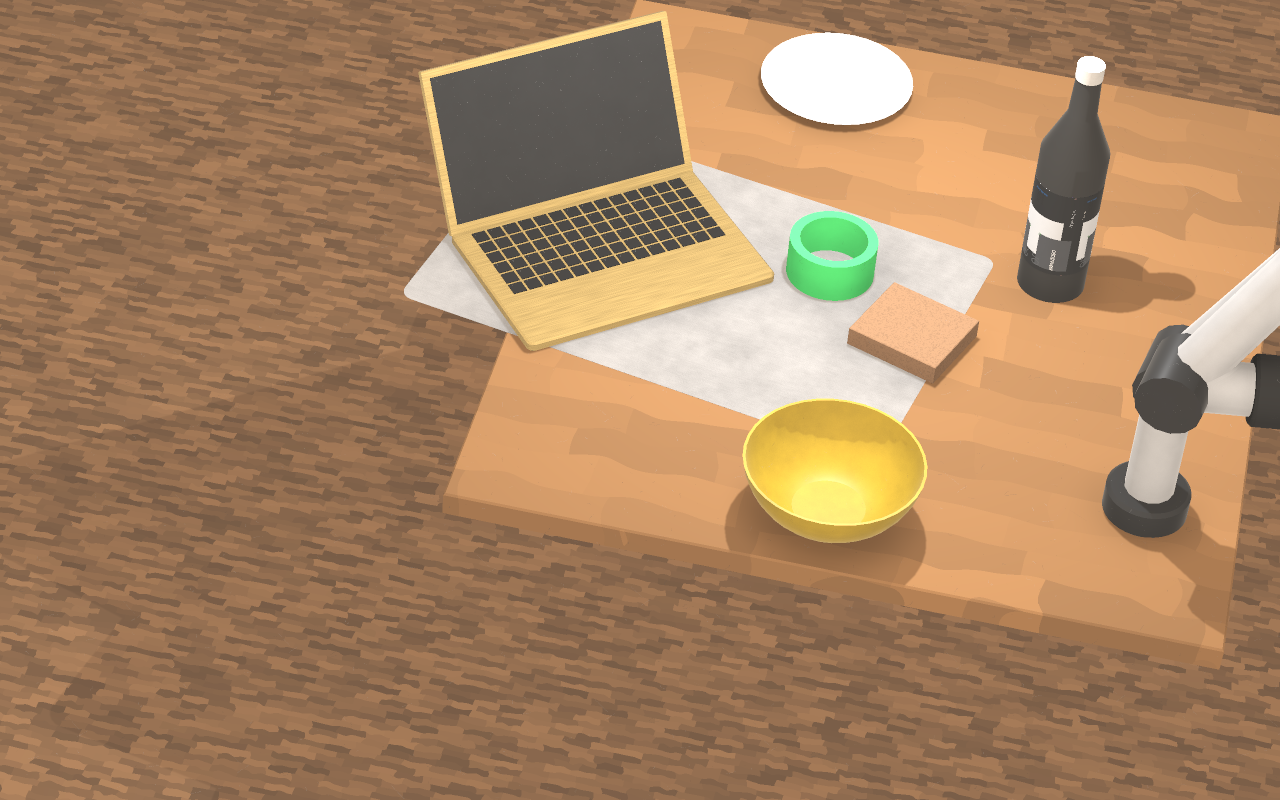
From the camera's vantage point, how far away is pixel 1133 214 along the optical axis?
3.859 metres

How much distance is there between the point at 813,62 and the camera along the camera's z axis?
4031 mm

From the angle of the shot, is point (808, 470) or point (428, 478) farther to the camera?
point (428, 478)

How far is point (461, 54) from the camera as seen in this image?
5083 millimetres

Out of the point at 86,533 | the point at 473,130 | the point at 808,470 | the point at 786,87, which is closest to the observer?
the point at 808,470

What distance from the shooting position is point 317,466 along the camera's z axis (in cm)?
439.6

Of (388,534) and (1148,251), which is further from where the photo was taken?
(388,534)

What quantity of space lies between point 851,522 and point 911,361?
251 mm

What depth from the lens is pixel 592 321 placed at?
3.642 metres

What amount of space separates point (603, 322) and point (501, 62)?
0.322 meters

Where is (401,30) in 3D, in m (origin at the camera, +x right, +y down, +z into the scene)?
(-0.364, -0.564, 5.119)

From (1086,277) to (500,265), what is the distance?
660 mm

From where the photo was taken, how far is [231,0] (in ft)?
16.891

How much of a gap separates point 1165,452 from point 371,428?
1.379m

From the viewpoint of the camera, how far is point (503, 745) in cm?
405.5

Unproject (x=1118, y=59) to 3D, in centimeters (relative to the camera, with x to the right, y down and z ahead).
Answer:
(73.9, -52.6, 517.9)

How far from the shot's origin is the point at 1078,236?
367.2 cm
